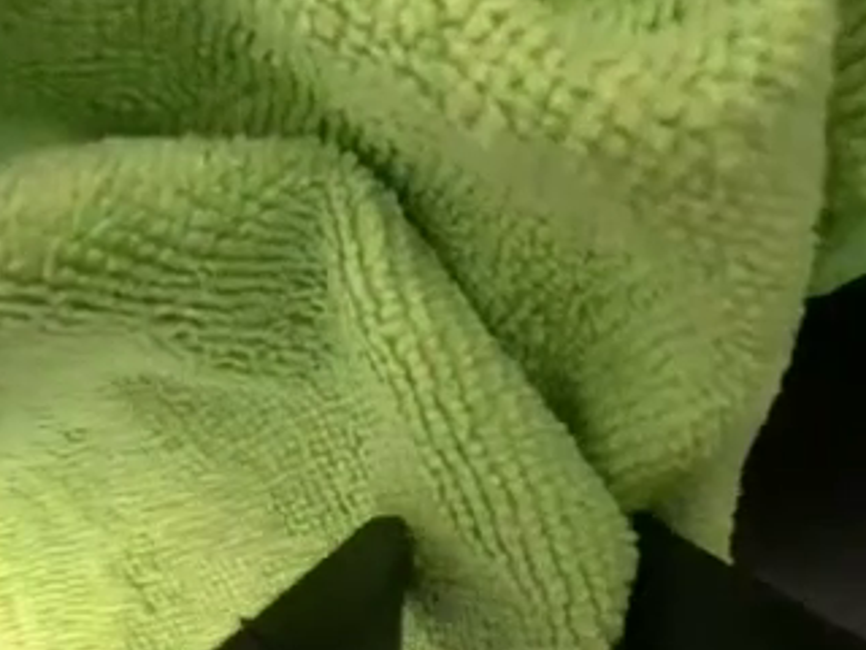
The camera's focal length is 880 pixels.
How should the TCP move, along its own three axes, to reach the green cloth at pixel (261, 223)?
Left 2.7 cm, then up 4.1 cm, then back 0.2 cm.
